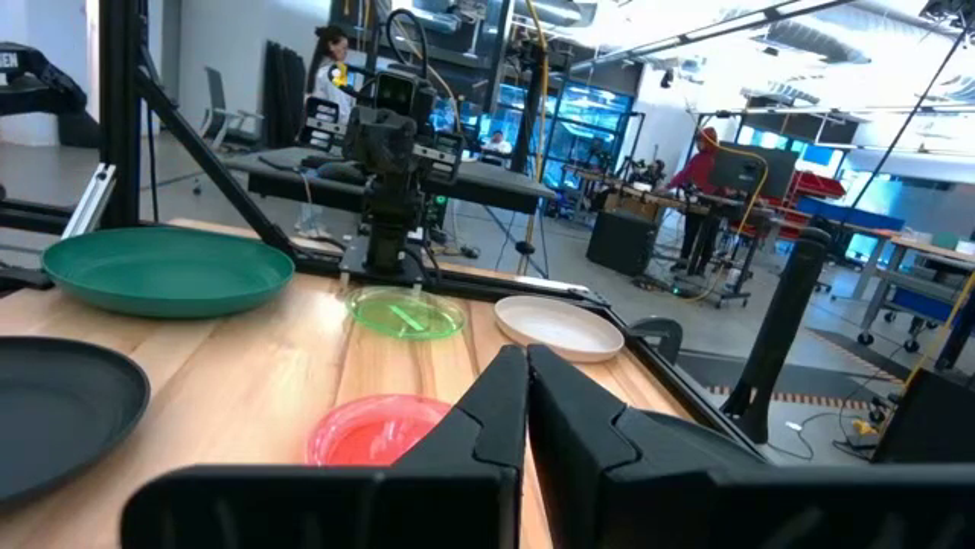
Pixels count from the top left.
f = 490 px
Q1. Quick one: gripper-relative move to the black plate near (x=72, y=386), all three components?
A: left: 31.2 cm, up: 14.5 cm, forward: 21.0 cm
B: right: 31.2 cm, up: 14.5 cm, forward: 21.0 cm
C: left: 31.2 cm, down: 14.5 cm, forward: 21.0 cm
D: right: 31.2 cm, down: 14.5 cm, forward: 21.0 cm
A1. C

